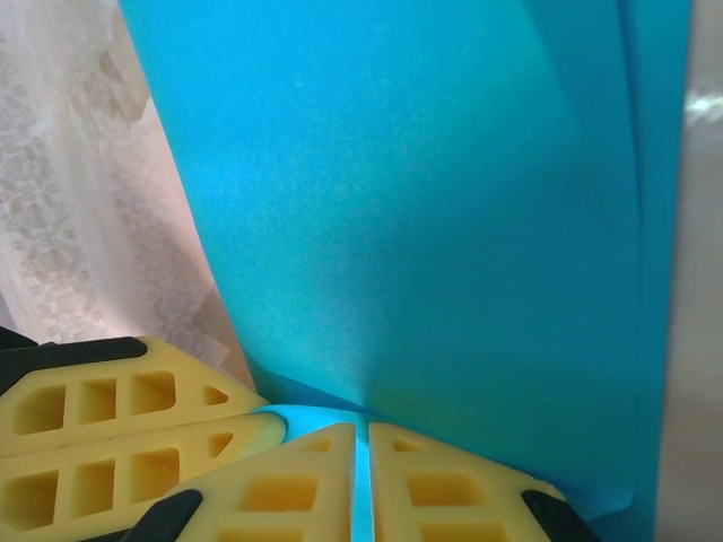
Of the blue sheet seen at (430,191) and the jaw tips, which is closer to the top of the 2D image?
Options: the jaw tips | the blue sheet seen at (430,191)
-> the blue sheet seen at (430,191)
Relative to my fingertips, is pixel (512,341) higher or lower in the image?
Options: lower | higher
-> higher
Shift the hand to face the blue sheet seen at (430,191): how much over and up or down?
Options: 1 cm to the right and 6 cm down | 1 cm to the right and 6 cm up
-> 1 cm to the right and 6 cm up
